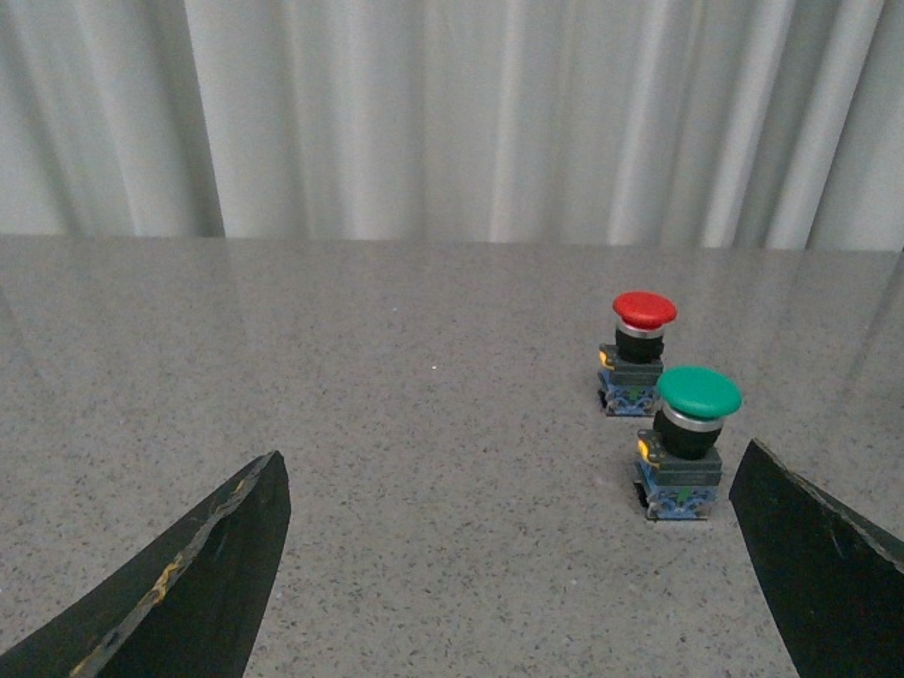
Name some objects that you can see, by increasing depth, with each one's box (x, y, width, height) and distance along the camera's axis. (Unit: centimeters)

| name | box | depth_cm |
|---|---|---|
| green push button | [657, 366, 85, 54] | 25.9 |
| red push button | [613, 291, 64, 40] | 33.6 |

